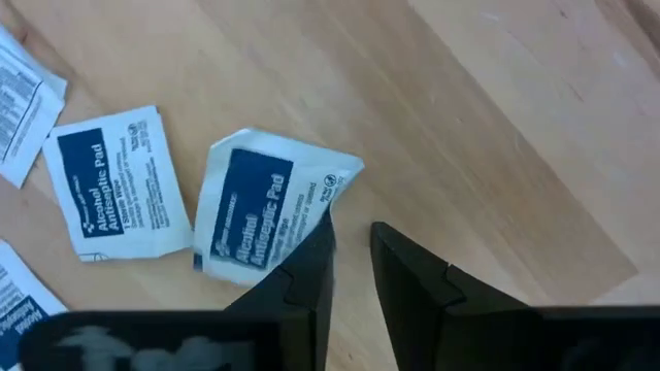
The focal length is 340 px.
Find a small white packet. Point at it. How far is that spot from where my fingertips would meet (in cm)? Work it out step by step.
Where the fingertips would meet: pixel (360, 242), depth ~ 10.9 cm
Small white packet: pixel (106, 153), depth ~ 10.9 cm
Ahead = object depth - fingertip depth = 10.9 - 10.9 = 0.0 cm
Right of the fingertips ~ -8.3 cm
Down from the fingertips ~ -2.9 cm
Total distance = sqrt(ahead**2 + right**2 + down**2) = sqrt(0.0**2 + (-8.3)**2 + (-2.9)**2) = 8.8 cm
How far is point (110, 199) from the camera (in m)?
0.11
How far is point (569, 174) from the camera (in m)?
0.09
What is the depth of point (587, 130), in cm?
8.9
